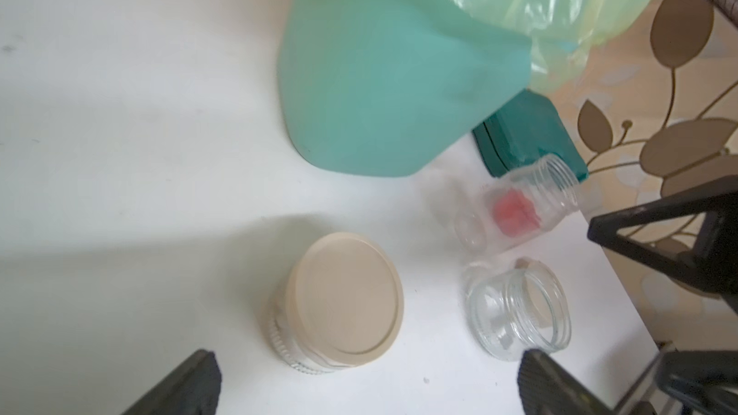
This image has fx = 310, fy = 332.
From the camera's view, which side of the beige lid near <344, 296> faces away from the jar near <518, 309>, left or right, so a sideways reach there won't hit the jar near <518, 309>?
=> left
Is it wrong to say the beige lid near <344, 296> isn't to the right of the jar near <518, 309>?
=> no
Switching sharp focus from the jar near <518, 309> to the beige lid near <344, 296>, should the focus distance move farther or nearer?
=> nearer
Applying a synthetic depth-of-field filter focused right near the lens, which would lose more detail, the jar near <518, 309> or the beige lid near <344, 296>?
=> the jar
